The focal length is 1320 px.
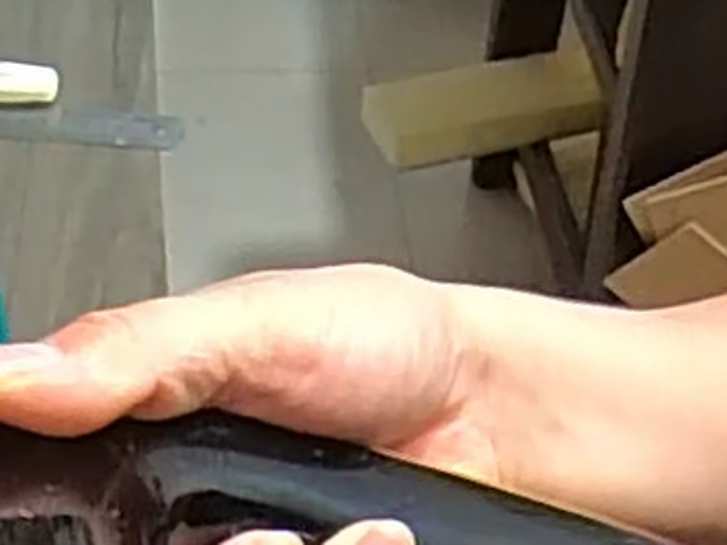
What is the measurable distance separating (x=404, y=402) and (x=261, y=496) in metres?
0.033

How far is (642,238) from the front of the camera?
114.7cm

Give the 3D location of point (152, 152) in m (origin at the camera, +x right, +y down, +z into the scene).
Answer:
(-0.100, -0.057, 0.623)

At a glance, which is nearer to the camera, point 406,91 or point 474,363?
point 474,363

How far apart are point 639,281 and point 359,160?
80.8 centimetres

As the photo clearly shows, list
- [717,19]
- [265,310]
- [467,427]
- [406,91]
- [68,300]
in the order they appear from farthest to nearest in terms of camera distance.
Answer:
[406,91], [717,19], [68,300], [467,427], [265,310]

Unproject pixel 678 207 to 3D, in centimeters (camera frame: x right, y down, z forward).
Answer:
(26.3, -5.4, 112.4)

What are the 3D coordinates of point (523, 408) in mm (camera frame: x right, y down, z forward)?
(35, 30, 297)

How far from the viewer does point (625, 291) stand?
116.5 cm

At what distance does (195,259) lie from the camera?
1669mm

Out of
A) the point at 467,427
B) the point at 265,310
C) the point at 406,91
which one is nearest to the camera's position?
the point at 265,310

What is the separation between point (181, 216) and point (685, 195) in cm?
76.7

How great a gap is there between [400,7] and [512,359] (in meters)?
1.992

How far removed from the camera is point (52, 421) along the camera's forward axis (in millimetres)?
212

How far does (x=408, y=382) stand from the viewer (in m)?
0.257

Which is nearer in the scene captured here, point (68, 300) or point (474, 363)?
point (474, 363)

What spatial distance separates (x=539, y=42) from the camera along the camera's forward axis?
1.624 m

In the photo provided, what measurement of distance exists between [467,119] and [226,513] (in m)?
1.379

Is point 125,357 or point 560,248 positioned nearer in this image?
point 125,357

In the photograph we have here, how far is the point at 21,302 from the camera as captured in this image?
0.552 m

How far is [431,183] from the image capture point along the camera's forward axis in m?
1.856

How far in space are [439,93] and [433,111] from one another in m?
0.028

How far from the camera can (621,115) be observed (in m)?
1.189
